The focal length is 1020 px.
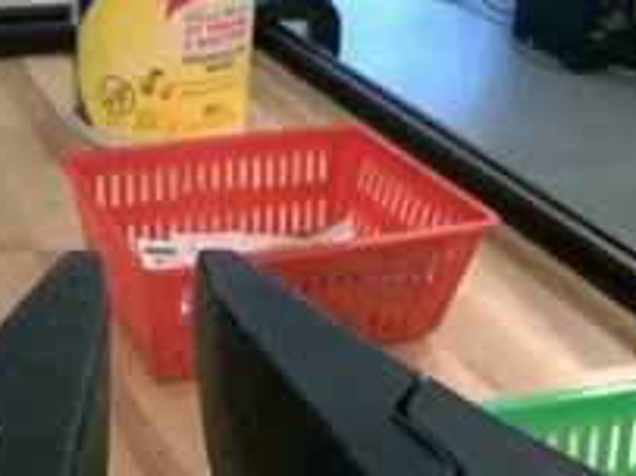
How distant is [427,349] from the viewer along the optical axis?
44.6 centimetres

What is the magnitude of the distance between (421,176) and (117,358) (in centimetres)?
15.4

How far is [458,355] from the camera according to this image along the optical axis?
1.457 ft

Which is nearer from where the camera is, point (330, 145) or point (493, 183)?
point (330, 145)

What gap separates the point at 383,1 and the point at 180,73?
12.567 feet

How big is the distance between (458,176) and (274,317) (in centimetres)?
50.6

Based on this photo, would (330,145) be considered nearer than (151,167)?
No

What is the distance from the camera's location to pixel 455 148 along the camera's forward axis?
1.982 ft

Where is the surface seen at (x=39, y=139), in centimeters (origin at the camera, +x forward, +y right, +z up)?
(60.4, -16.8, 5.9)

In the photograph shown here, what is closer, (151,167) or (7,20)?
(151,167)

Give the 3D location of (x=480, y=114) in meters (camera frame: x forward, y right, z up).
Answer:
(3.163, 0.460, 0.369)

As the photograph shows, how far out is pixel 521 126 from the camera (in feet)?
10.202

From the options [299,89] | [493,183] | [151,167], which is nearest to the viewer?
[151,167]

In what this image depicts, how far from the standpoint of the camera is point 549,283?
0.509m

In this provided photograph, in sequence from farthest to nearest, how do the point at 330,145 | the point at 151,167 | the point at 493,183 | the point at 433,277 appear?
the point at 493,183 > the point at 330,145 > the point at 151,167 > the point at 433,277

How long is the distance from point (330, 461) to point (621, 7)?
3750mm

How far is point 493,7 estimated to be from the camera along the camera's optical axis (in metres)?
4.240

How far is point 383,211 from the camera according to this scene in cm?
48.7

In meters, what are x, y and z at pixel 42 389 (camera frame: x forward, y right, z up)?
(0.073, -0.020, -0.011)

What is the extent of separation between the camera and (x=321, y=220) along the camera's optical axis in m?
0.513

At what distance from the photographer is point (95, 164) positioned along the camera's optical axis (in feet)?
1.465

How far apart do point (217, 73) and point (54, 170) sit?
0.108m

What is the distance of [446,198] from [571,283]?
9.4 centimetres
